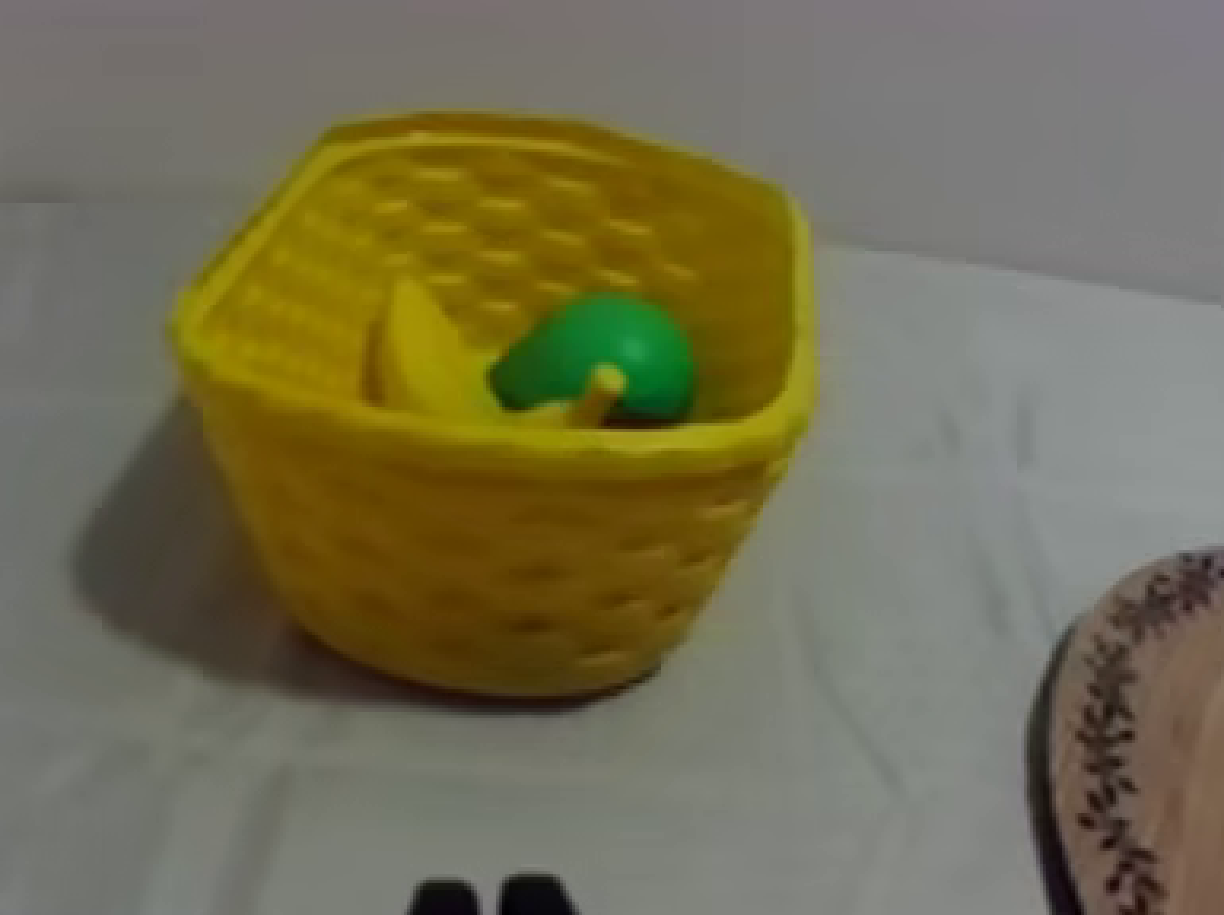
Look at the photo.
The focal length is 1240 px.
Operator: The yellow basket at (491, 554) — how wide is it in reality?
[A] 6.2 cm [B] 3.7 cm [C] 16.7 cm [D] 10.1 cm
Robot: [C]
Operator: Looking at this photo, what's the depth of the green fruit at (608, 328)?
[A] 44.3 cm [B] 21.4 cm
Robot: [A]
